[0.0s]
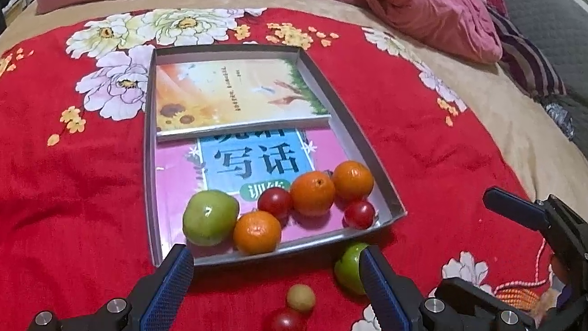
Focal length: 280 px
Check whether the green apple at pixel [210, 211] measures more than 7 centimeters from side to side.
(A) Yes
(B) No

B

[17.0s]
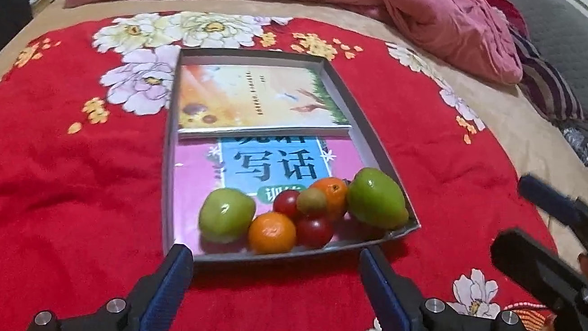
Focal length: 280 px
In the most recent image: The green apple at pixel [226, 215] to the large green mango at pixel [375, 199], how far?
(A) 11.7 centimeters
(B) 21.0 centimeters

A

